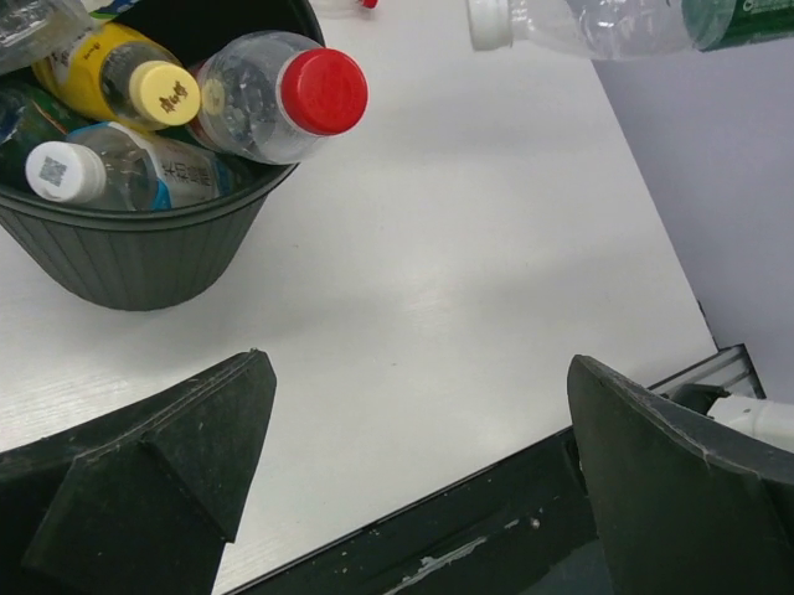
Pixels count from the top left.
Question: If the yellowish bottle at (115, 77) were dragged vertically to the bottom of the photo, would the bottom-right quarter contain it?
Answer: no

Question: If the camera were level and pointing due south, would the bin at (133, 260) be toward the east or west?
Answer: east

